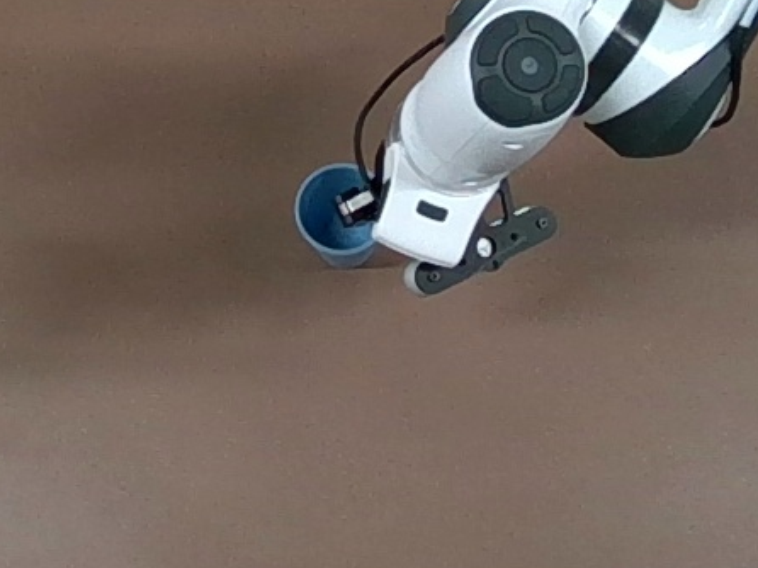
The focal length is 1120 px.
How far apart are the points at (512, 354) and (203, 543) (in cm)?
33.2
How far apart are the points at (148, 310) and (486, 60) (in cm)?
54.8
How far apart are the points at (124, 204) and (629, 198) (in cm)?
50.2
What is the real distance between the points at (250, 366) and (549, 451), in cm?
28.6
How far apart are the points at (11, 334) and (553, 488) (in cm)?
52.7
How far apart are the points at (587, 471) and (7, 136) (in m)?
0.650
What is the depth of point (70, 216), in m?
1.118
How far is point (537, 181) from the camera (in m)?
1.117
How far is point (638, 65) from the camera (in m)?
0.703
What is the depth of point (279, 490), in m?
1.018
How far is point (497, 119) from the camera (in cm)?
65.1
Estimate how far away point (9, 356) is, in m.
1.066
